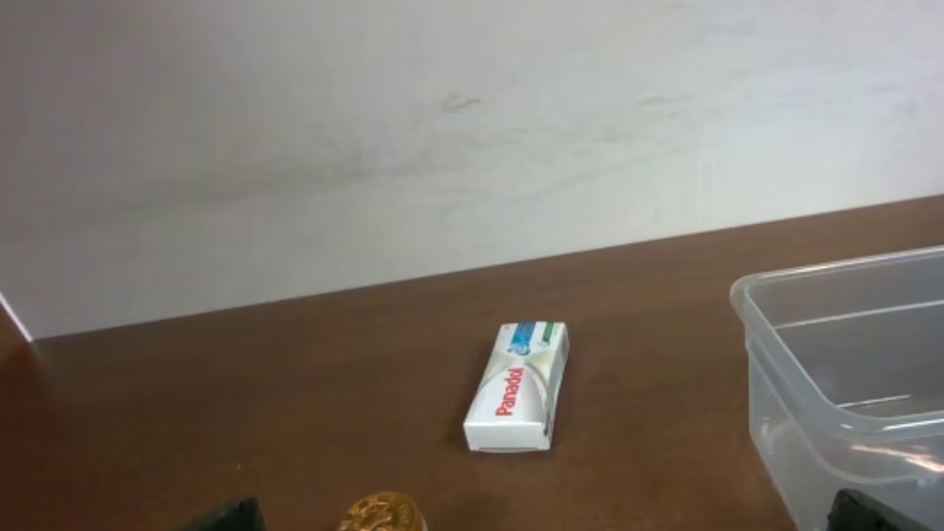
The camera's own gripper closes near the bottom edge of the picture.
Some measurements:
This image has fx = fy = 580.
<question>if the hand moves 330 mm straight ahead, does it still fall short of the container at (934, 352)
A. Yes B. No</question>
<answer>B</answer>
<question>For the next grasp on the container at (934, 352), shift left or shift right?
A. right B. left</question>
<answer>A</answer>
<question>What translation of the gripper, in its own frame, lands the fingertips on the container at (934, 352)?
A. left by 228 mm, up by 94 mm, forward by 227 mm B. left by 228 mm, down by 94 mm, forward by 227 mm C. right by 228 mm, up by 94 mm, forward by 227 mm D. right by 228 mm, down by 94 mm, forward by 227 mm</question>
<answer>D</answer>
